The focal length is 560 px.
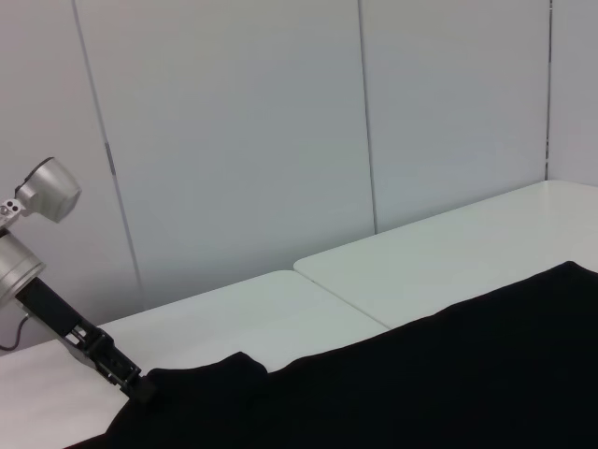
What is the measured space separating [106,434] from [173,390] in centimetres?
7.7

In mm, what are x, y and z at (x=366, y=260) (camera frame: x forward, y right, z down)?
(851, 94, 51)

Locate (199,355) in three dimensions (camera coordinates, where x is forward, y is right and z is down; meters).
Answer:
(0.646, -0.119, 0.147)

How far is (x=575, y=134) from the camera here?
1.035 meters

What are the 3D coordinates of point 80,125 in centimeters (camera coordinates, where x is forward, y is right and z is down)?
(74.0, -29.0, -13.1)

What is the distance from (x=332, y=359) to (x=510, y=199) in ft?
1.917

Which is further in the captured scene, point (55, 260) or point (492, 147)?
point (492, 147)

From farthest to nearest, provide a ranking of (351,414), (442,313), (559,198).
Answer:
(559,198), (442,313), (351,414)

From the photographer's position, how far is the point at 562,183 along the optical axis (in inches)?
42.60

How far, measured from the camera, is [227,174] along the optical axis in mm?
836

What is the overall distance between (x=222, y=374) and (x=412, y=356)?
0.199m

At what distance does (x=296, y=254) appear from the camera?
0.917 meters

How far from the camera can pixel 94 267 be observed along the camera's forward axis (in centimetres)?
79.6

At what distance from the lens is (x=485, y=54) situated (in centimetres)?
97.0

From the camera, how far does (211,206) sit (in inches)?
33.04

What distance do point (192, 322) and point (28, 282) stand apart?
25.4cm

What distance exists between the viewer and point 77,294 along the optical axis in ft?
2.608

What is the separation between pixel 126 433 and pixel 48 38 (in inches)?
18.78

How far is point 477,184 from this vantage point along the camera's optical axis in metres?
1.046

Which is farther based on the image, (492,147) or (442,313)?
(492,147)

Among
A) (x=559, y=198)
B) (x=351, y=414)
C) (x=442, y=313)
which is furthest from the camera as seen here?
(x=559, y=198)

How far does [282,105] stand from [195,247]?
0.248 meters

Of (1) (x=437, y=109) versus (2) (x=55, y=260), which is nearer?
(2) (x=55, y=260)
